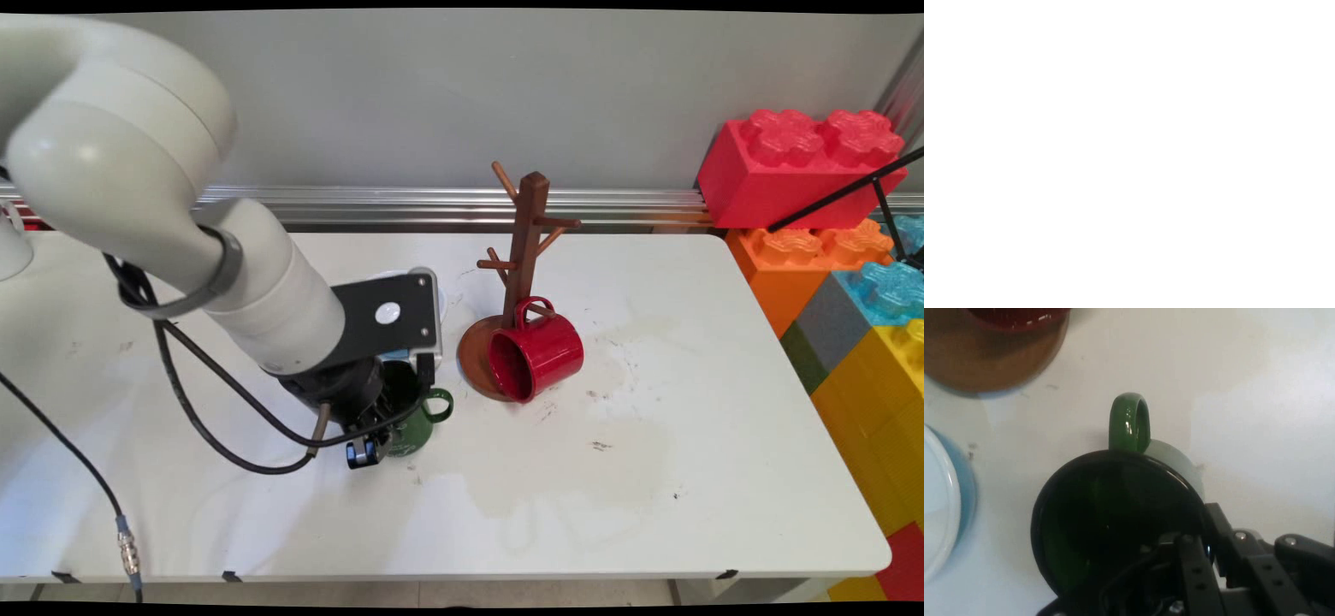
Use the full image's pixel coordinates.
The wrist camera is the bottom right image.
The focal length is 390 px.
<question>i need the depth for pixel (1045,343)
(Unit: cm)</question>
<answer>31.0 centimetres.</answer>
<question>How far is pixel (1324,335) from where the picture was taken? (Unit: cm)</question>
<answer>29.9 centimetres.</answer>
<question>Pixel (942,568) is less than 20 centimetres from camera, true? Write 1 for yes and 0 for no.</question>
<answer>0</answer>
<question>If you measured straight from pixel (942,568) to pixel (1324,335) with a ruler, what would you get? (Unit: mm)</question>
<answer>371 millimetres.</answer>
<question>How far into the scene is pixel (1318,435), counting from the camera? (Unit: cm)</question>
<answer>30.2 centimetres.</answer>
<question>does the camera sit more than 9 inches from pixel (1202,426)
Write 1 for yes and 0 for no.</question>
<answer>1</answer>
